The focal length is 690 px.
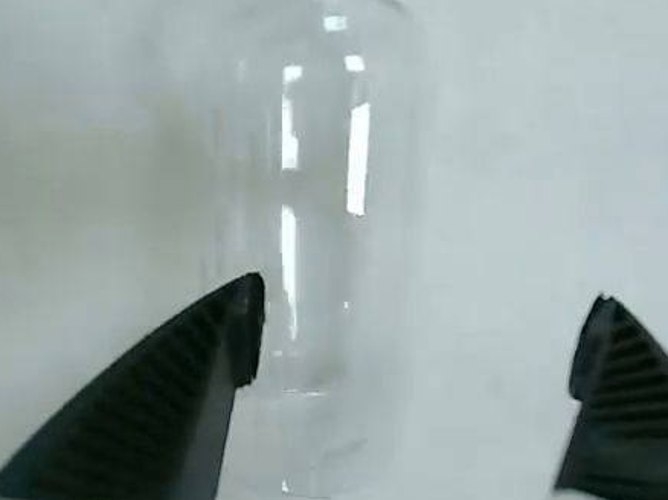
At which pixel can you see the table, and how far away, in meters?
(2, 90), 0.145 meters

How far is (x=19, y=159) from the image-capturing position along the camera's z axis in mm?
149

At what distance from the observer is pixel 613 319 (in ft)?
0.397

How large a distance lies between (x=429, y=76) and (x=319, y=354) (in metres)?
0.073

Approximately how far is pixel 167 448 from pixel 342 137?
8.9 cm

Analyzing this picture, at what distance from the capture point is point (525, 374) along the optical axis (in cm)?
18.8

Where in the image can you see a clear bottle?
(322,214)

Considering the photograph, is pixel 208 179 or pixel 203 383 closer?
pixel 203 383

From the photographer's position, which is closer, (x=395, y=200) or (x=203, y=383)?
(x=203, y=383)

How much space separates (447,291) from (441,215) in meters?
0.020

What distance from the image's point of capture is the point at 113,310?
0.161m

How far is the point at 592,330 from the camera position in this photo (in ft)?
0.394

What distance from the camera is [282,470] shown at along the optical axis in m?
0.180

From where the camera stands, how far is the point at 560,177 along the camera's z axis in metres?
0.176

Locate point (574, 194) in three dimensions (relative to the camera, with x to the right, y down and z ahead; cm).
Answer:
(6.2, -1.4, 17.8)

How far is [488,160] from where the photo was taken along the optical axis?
0.170 metres

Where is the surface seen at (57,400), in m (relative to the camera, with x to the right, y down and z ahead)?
(-0.066, 0.036, 0.163)

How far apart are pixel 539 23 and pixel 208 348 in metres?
0.111
